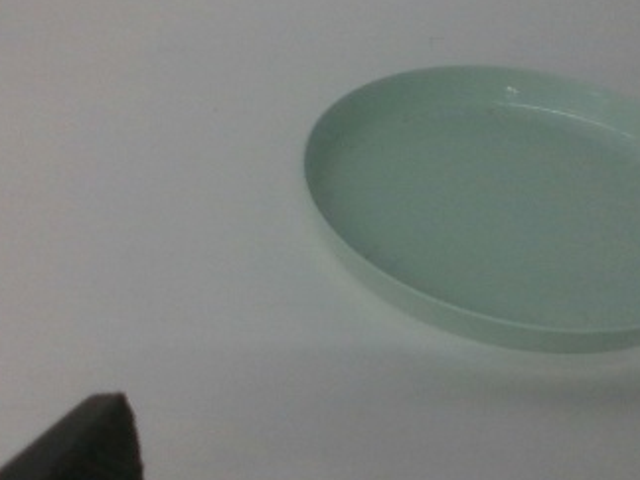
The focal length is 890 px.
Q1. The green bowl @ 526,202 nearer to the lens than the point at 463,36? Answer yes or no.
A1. Yes.

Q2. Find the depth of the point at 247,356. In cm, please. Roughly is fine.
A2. About 31 centimetres.

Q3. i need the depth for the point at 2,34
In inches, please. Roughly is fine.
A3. I'd estimate 19 inches.

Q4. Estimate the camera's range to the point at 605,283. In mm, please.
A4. 337 millimetres from the camera.

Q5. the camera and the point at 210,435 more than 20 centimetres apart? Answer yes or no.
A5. Yes.

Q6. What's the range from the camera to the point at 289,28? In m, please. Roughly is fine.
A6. It's about 0.51 metres away.

